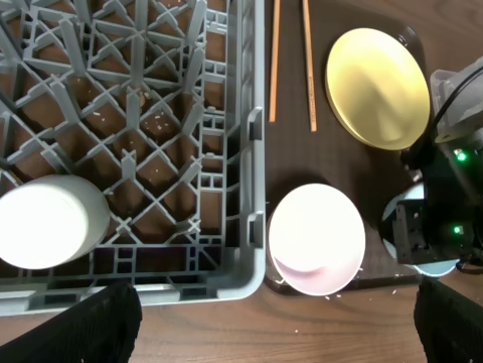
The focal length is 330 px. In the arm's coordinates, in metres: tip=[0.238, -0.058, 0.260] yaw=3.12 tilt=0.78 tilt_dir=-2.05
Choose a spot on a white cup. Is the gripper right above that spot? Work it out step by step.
White cup: at (44, 222)
Going straight down, the gripper lands at: (168, 267)
Error right in the image ≈ -0.092 m
Error up in the image ≈ 0.032 m
Image right, in the arm's axes = (cos(yaw), sin(yaw)) = (cos(3.12), sin(3.12)) = (-1.000, 0.022)
Image up, in the arm's axes = (-sin(yaw), cos(yaw)) = (-0.022, -1.000)
Move = error right × image right + error up × image up = -0.092 × (-1.000, 0.022) + 0.032 × (-0.022, -1.000) = (0.091, -0.034) m
Goal = tip + move = (0.238, -0.058) + (0.091, -0.034) = (0.329, -0.092) m
Distance to move = √(0.091² + (-0.034)²) = 0.097 m
Lined up (within 0.02 m)? 0.097 ≥ 0.02, so no
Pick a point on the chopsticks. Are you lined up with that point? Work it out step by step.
Chopsticks: at (275, 61)
Going straight down, the gripper lands at: (168, 267)
Error right in the image ≈ 0.111 m
Error up in the image ≈ 0.255 m
Image right, in the arm's axes = (cos(yaw), sin(yaw)) = (cos(3.12), sin(3.12)) = (-1.000, 0.022)
Image up, in the arm's axes = (-sin(yaw), cos(yaw)) = (-0.022, -1.000)
Move = error right × image right + error up × image up = 0.111 × (-1.000, 0.022) + 0.255 × (-0.022, -1.000) = (-0.117, -0.253) m
Goal = tip + move = (0.238, -0.058) + (-0.117, -0.253) = (0.121, -0.311) m
Distance to move = √((-0.117)² + (-0.253)²) = 0.279 m
Lined up (within 0.02 m)? 0.279 ≥ 0.02, so no
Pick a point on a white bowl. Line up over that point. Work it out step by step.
White bowl: at (316, 237)
Going straight down, the gripper lands at: (168, 267)
Error right in the image ≈ 0.172 m
Error up in the image ≈ 0.036 m
Image right, in the arm's axes = (cos(yaw), sin(yaw)) = (cos(3.12), sin(3.12)) = (-1.000, 0.022)
Image up, in the arm's axes = (-sin(yaw), cos(yaw)) = (-0.022, -1.000)
Move = error right × image right + error up × image up = 0.172 × (-1.000, 0.022) + 0.036 × (-0.022, -1.000) = (-0.173, -0.032) m
Goal = tip + move = (0.238, -0.058) + (-0.173, -0.032) = (0.065, -0.090) m
Distance to move = √((-0.173)² + (-0.032)²) = 0.176 m
Already lined up (within 0.02 m)? 0.176 ≥ 0.02, so no
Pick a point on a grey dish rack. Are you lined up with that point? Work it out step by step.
Grey dish rack: at (150, 111)
Going straight down, the gripper lands at: (168, 267)
Error right in the image ≈ -0.031 m
Error up in the image ≈ 0.159 m
Image right, in the arm's axes = (cos(yaw), sin(yaw)) = (cos(3.12), sin(3.12)) = (-1.000, 0.022)
Image up, in the arm's axes = (-sin(yaw), cos(yaw)) = (-0.022, -1.000)
Move = error right × image right + error up × image up = -0.031 × (-1.000, 0.022) + 0.159 × (-0.022, -1.000) = (0.028, -0.160) m
Goal = tip + move = (0.238, -0.058) + (0.028, -0.160) = (0.266, -0.218) m
Distance to move = √(0.028² + (-0.160)²) = 0.162 m
Lined up (within 0.02 m)? 0.162 ≥ 0.02, so no
